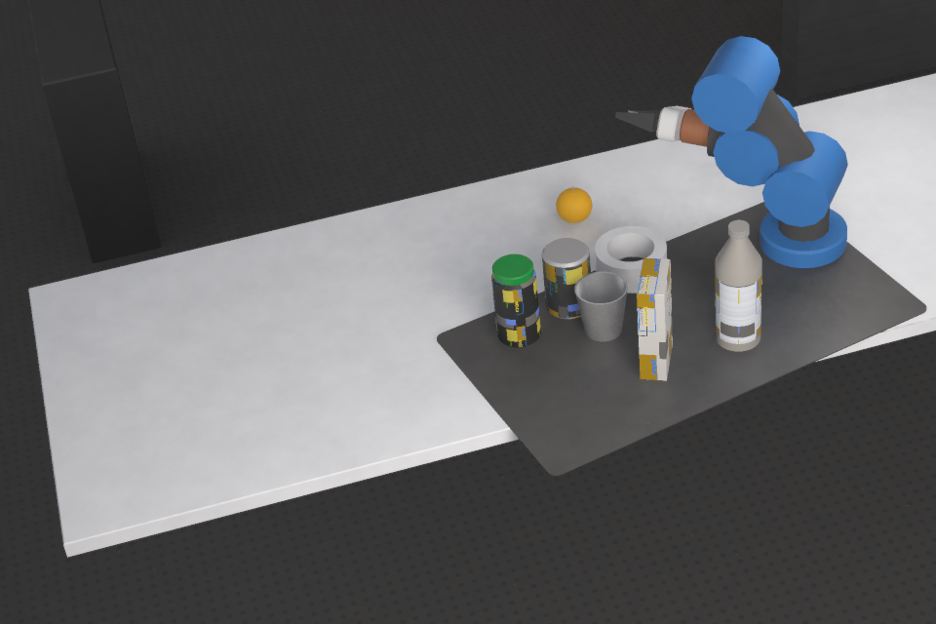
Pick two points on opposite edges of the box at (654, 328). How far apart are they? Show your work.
Physical size: about 18.4 cm
Edge pixels: (653, 258), (656, 379)
Apparent size = sqrt((656 - 653)^2 + (379 - 258)^2) = 121 px
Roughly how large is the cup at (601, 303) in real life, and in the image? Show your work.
Physical size: about 10.6 cm
Edge pixels: (601, 272), (601, 340)
Apparent size = 340 - 272 = 68 px
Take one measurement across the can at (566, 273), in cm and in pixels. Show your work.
Physical size: about 12.5 cm
Edge pixels: (566, 238), (566, 318)
Apparent size = 318 - 238 = 80 px
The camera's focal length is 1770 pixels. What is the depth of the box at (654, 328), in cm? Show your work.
Depth = focal length * physical size / apparent size = 1770 * 18.4 / 121 = 269.2 cm
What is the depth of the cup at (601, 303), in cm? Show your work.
Depth = focal length * physical size / apparent size = 1770 * 10.6 / 68 = 275.9 cm
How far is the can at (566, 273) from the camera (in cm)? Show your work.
Depth = focal length * physical size / apparent size = 1770 * 12.5 / 80 = 276.6 cm
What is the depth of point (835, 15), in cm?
428.2
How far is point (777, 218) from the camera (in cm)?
278.5
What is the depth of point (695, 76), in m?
4.537
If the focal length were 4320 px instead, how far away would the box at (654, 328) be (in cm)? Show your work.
Depth = focal length * physical size / apparent size = 4320 * 18.4 / 121 = 656.9 cm
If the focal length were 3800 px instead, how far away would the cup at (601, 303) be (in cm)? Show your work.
Depth = focal length * physical size / apparent size = 3800 * 10.6 / 68 = 592.4 cm
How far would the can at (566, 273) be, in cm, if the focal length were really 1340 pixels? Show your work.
Depth = focal length * physical size / apparent size = 1340 * 12.5 / 80 = 209.4 cm
